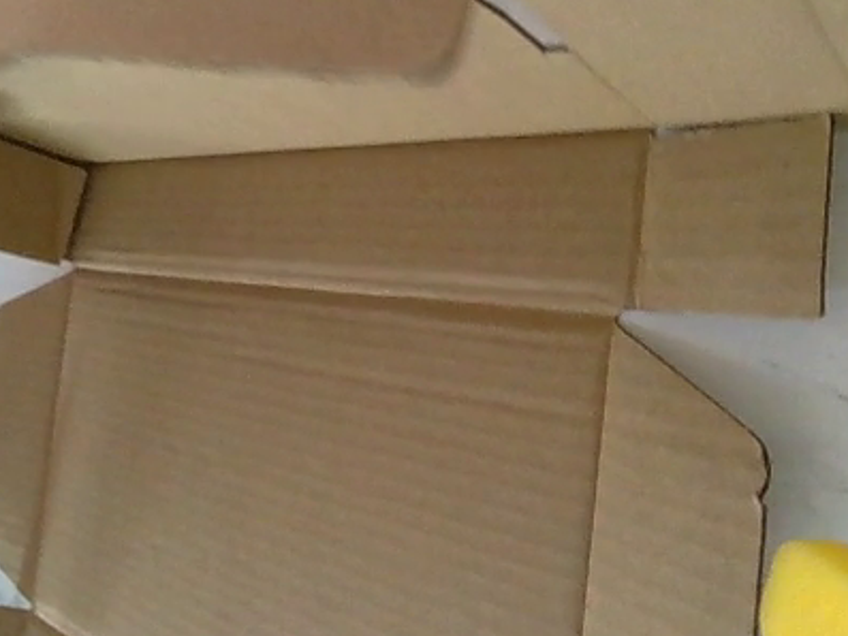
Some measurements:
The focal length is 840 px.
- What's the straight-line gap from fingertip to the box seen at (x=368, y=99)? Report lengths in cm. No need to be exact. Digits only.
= 17
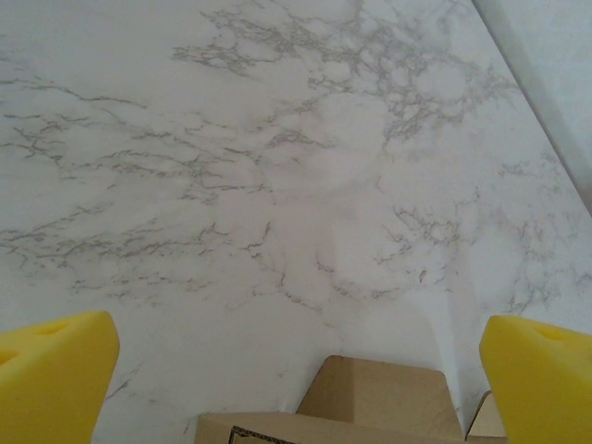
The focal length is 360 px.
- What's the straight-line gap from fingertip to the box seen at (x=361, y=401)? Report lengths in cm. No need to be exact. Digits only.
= 17
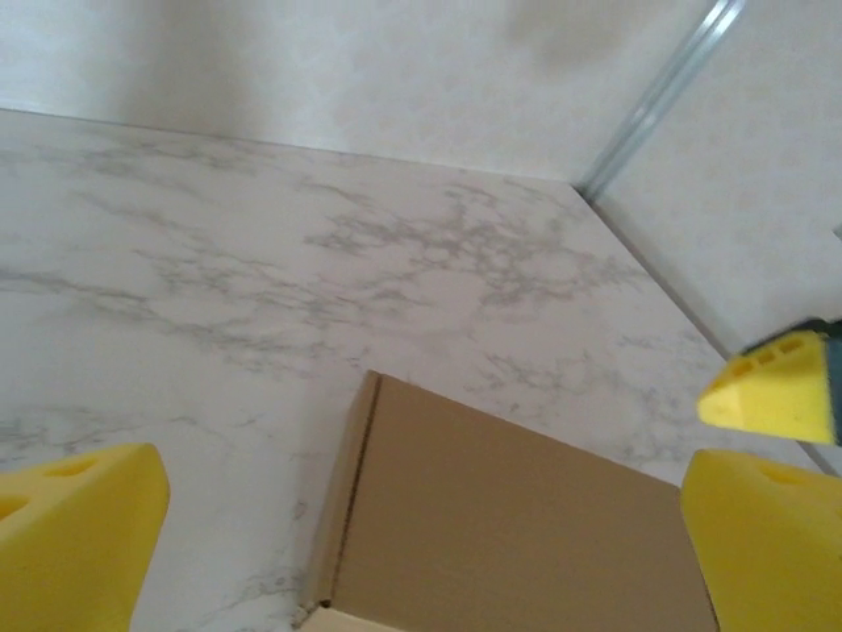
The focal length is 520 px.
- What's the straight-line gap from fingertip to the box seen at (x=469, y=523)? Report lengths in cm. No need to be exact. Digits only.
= 25
